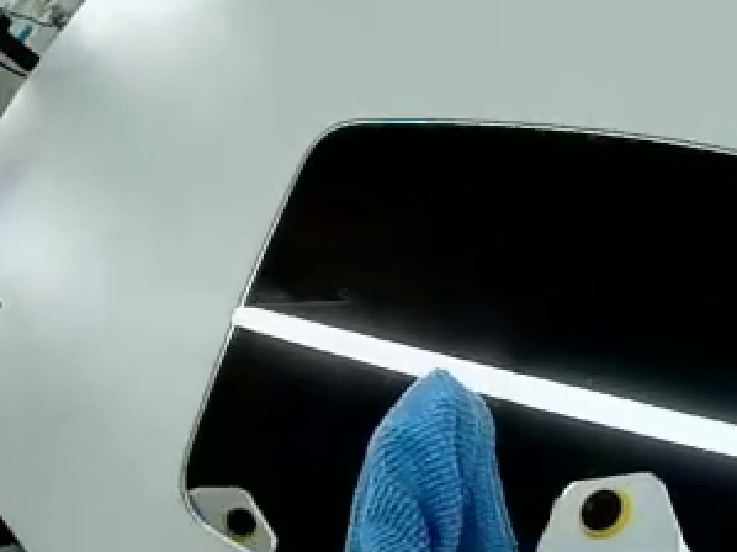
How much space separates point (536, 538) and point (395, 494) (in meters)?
0.043

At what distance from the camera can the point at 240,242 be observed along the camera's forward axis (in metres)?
0.210

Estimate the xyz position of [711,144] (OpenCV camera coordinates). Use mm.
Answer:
(111, -46, 139)

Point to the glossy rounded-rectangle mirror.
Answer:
(644,328)

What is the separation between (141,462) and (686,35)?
0.911 feet

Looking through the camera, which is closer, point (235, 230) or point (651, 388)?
point (651, 388)

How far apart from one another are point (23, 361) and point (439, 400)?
0.874ft

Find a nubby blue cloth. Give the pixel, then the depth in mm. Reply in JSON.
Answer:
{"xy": [425, 491], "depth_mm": 102}

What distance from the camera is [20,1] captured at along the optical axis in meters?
3.009

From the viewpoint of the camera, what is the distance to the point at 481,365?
14.0 centimetres

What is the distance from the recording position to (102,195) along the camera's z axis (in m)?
0.285

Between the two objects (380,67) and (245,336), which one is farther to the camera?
(380,67)

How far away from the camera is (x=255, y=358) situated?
0.576 ft

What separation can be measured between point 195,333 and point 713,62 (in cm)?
23.0

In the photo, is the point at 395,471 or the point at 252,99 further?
the point at 252,99

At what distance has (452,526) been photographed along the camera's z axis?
0.098 meters

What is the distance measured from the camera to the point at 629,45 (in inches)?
6.79

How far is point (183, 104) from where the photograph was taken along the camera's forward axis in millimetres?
287

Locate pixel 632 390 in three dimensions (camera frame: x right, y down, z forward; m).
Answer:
(0.068, 0.028, 0.119)
